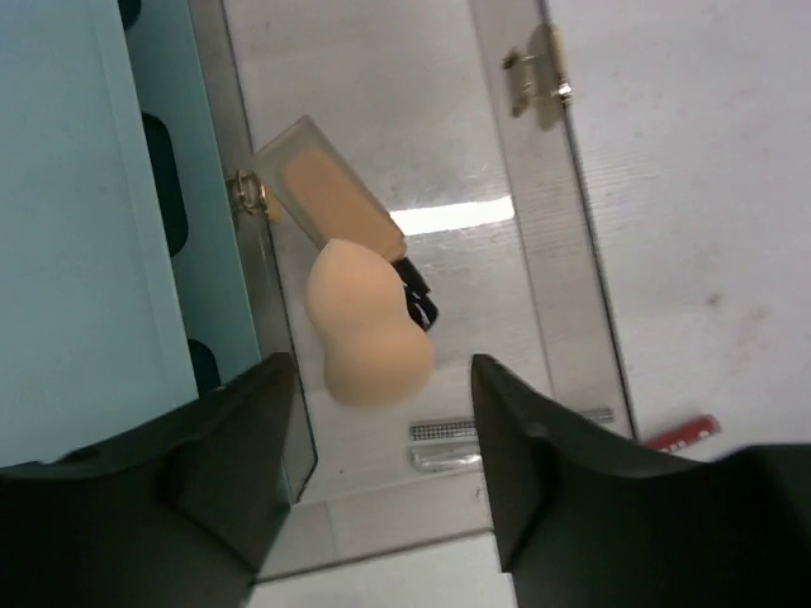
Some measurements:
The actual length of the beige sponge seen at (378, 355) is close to 6 centimeters.
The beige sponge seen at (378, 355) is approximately 3 centimeters in width.
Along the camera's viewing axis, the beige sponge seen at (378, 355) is 17 centimeters out.
